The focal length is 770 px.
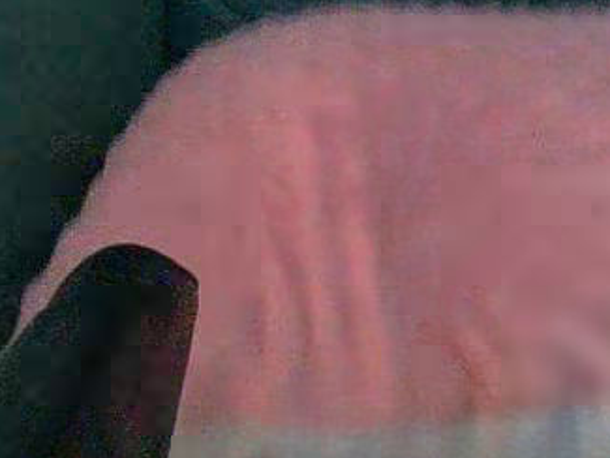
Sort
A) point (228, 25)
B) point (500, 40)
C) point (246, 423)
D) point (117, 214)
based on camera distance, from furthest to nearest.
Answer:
point (228, 25), point (500, 40), point (117, 214), point (246, 423)

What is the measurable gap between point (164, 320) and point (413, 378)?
9.7 cm

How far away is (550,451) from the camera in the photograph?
17.5cm

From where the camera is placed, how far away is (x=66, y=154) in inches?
12.15

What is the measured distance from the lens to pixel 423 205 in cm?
20.9

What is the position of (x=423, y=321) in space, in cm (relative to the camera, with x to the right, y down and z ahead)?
(2.9, 2.3, 18.3)

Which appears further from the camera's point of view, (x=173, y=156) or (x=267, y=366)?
(x=173, y=156)

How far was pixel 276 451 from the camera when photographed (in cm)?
17.4

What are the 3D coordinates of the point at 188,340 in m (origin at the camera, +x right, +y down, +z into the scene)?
(-0.016, 0.015, 0.106)

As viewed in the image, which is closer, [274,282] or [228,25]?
[274,282]

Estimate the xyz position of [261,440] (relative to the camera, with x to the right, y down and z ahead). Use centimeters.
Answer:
(-1.0, 4.8, 17.3)

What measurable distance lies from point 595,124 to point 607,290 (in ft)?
0.232

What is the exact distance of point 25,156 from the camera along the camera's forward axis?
28.1 cm

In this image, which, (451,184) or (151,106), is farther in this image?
(151,106)

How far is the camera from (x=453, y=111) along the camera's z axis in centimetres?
24.2

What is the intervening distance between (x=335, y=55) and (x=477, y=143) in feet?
0.225

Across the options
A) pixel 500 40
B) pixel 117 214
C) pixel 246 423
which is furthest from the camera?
pixel 500 40

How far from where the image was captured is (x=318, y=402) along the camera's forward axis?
175 millimetres

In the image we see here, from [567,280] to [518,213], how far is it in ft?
0.085

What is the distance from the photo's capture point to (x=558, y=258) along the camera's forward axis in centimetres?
19.3

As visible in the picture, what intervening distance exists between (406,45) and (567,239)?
110 millimetres

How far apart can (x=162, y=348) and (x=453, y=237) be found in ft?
0.400

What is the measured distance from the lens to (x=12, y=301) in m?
0.248
